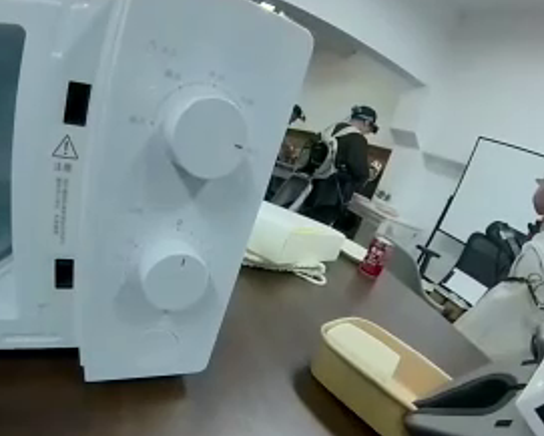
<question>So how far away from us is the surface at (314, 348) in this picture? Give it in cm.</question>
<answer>32.9 centimeters.</answer>
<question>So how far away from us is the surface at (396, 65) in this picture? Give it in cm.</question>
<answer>293.3 centimeters.</answer>
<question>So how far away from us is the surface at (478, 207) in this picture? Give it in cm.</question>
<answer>249.6 centimeters.</answer>
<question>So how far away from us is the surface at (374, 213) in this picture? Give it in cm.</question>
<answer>294.9 centimeters.</answer>
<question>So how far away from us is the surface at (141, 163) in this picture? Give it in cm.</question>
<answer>14.1 centimeters.</answer>
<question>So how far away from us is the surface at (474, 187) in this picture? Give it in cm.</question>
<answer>256.7 centimeters.</answer>
